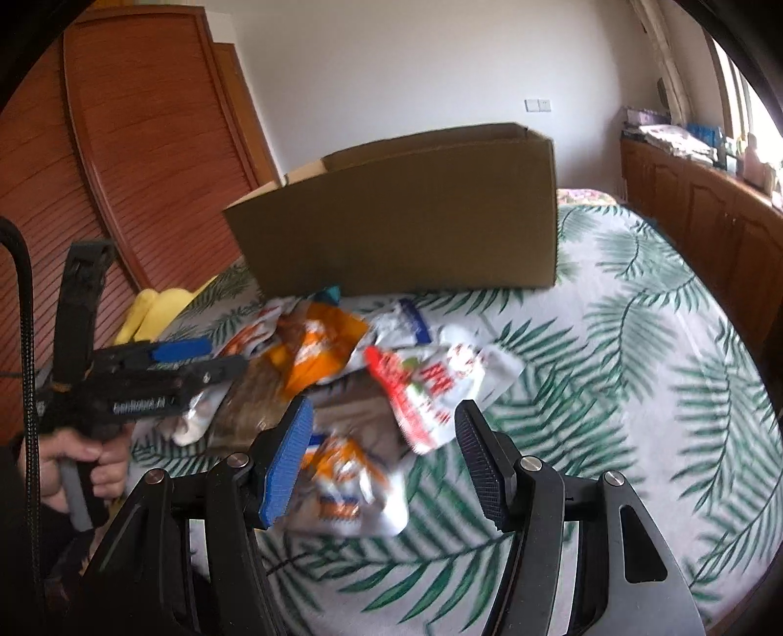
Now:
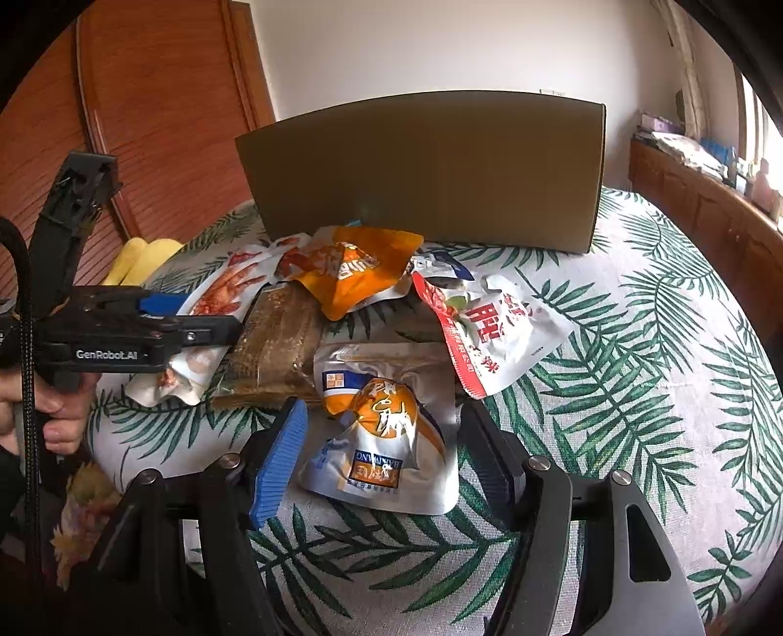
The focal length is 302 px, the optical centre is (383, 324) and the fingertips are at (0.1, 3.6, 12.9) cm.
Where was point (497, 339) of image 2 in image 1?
[449, 392]
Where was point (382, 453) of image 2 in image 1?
[340, 494]
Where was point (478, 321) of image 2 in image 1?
[430, 379]
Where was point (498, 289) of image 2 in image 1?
[448, 346]
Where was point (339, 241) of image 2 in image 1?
[308, 320]
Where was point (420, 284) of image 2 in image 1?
[373, 357]
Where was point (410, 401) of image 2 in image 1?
[359, 450]
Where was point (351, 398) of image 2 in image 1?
[312, 455]
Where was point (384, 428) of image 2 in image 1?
[339, 475]
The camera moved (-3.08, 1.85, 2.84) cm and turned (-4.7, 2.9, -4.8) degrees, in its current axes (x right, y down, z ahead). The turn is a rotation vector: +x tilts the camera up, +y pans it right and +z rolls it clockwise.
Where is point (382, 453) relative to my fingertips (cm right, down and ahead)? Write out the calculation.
In image 1: (340, 494)
Lens distortion: too large to triangulate
Depth by eye ~ 10.5 cm
Right of the camera ~ 0.0 cm
Down from the camera ~ 4.8 cm
From the fingertips = (right, down, depth) - fingertips = (0.0, 4.8, 10.5) - (0.1, 3.6, 12.9) = (-0.1, 1.2, -2.4) cm
Would the fingertips close on that exact spot? maybe
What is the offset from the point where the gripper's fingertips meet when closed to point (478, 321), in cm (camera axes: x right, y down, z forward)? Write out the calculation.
In image 1: (430, 379)
Lens distortion: small
With the camera's turn undone = (430, 379) rotated by (4.7, -2.9, 4.8) degrees = (410, 357)
Disparity in x = 410 - 478 = -68 px
Pixels from centre = 410 - 383 = 27 px
Depth = (focal length * move right - pixels from centre * move ahead) / disparity = (302 * (-3.08) - 27 * 2.84) / (-68) = (-930.16 - 76.68) / (-68) = -1006.84 / (-68) = 14.8 cm
Right of the camera ~ 4.9 cm
Down from the camera ~ -0.2 cm
From the fingertips = (right, down, depth) - fingertips = (4.9, -0.2, 14.8) - (0.1, 3.6, 12.9) = (4.8, -3.8, 1.9) cm
Would the fingertips close on that exact spot? no
